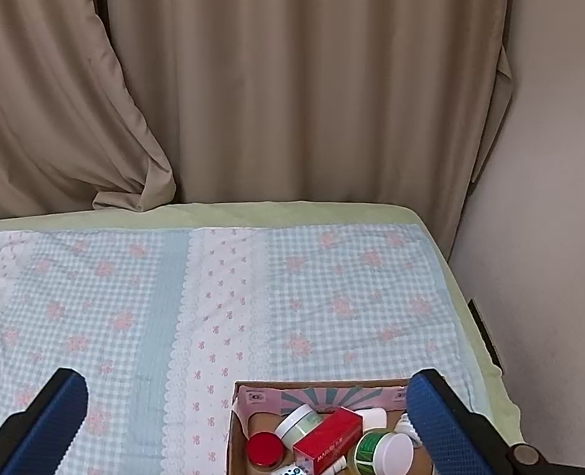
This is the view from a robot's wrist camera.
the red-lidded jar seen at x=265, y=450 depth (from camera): 492 mm
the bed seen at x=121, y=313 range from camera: 708 mm
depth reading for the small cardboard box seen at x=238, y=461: 456 mm
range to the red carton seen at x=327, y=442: 471 mm
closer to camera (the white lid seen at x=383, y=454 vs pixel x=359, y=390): the white lid seen at x=383, y=454
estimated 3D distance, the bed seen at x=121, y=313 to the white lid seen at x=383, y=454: 567 mm
